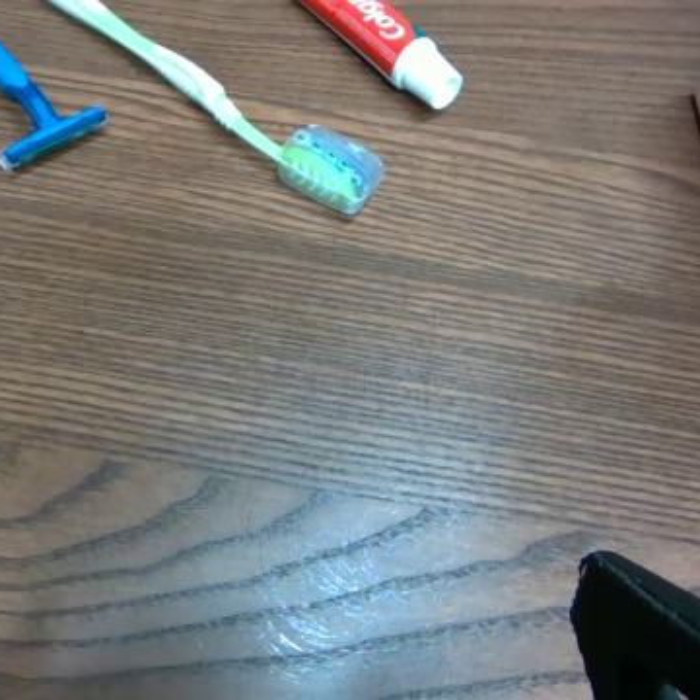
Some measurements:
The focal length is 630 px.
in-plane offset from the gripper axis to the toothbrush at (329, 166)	0.021 meters right, 0.032 meters up
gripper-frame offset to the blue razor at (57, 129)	0.078 meters left, 0.044 meters up, 0.170 meters forward
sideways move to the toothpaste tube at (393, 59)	0.050 meters right
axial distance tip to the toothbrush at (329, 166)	0.165 meters
